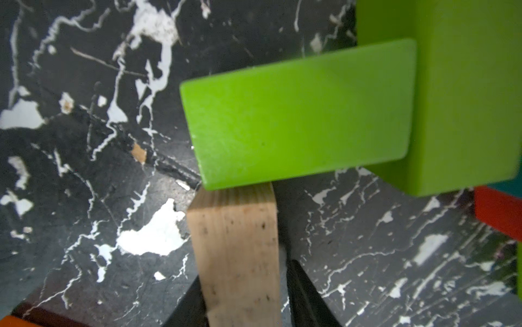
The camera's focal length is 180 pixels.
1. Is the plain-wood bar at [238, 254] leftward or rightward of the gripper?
The plain-wood bar at [238, 254]? left.
